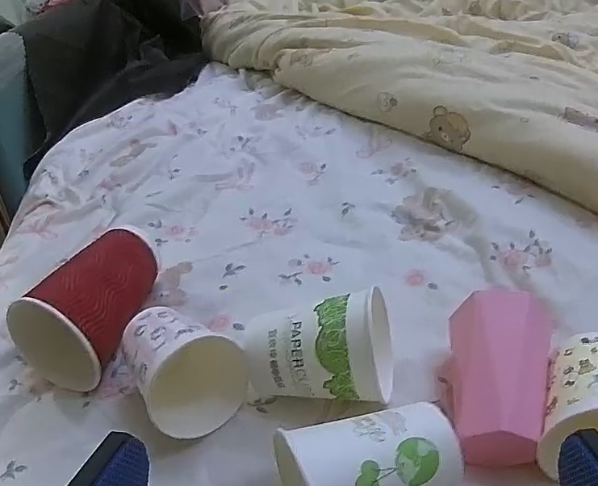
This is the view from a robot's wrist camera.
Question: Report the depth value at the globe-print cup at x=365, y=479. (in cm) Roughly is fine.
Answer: approximately 20 cm

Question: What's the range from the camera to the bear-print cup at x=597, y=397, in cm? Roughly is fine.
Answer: approximately 21 cm

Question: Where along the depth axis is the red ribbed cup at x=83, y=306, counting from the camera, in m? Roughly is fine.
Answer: approximately 0.32 m

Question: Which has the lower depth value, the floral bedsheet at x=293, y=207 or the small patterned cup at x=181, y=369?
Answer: the small patterned cup

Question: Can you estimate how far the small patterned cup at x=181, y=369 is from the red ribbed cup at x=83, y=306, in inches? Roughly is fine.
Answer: approximately 4 in

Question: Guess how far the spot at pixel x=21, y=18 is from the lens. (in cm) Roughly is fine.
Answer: approximately 99 cm

